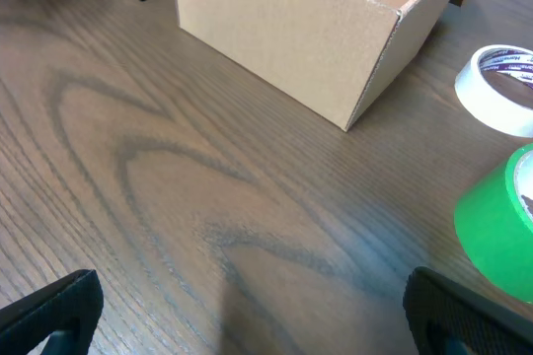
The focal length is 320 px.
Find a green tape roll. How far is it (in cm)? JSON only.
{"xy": [517, 254], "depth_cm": 17.4}
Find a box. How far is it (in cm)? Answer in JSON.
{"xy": [329, 48], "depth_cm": 21.5}
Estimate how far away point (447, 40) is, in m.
0.331
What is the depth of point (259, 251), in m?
0.199
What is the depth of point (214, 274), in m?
0.190
